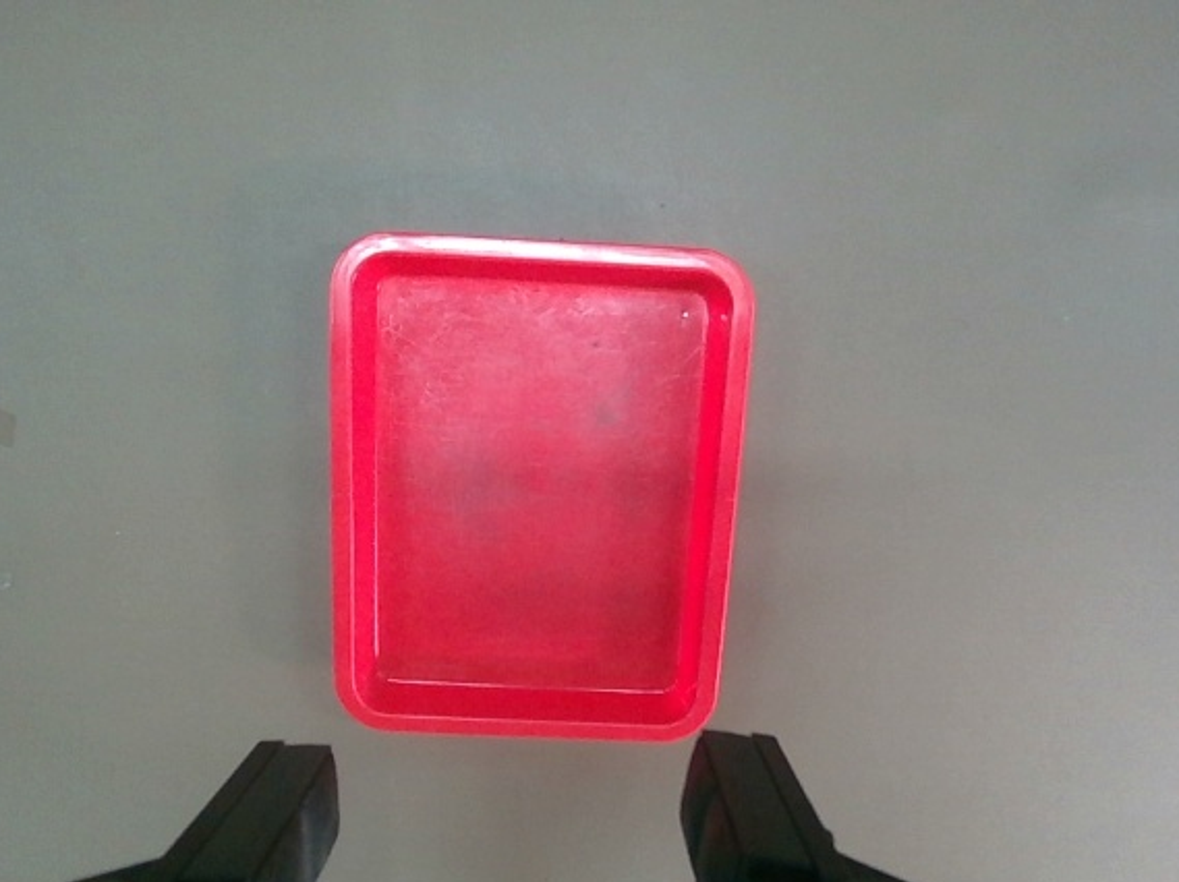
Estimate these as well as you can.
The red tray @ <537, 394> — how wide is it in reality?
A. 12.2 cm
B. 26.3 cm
B.

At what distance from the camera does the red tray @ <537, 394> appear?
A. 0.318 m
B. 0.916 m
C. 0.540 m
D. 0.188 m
C.

